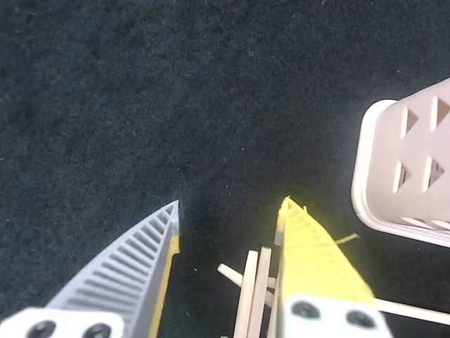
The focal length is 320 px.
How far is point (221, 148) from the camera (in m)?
0.16
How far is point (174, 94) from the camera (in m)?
0.15
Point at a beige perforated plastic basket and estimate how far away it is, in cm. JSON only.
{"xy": [401, 186], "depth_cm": 13.3}
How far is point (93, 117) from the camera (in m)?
0.14
